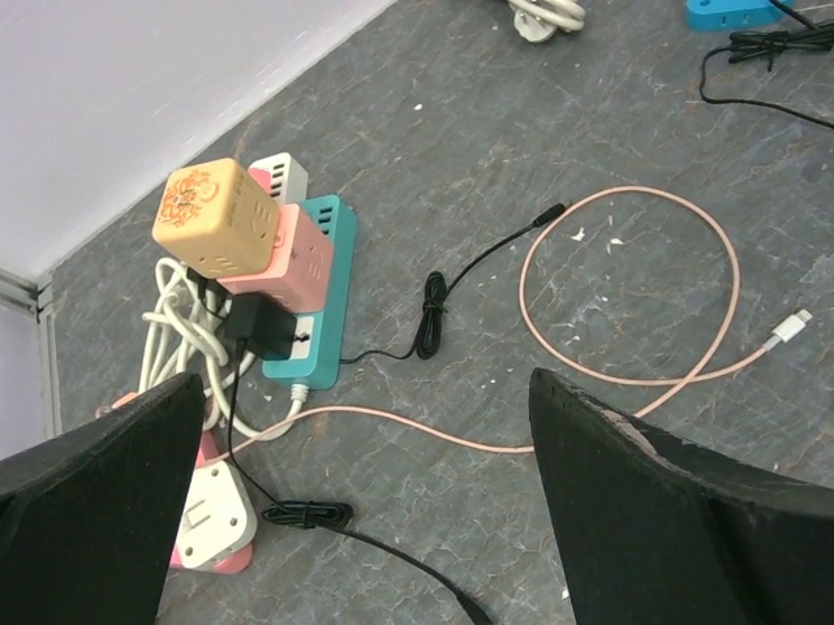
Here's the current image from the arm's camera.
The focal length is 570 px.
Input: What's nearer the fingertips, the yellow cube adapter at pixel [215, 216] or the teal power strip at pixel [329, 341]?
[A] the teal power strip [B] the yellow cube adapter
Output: B
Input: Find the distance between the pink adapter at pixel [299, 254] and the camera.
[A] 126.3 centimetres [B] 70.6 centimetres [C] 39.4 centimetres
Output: C
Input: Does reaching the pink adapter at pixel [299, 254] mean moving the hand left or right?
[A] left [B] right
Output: A
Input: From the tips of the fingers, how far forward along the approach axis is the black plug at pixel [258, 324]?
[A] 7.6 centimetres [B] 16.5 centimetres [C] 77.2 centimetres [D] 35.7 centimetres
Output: B
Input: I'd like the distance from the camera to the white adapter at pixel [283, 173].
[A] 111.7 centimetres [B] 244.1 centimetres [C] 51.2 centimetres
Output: C
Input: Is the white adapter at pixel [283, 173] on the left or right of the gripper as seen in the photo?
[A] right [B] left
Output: B
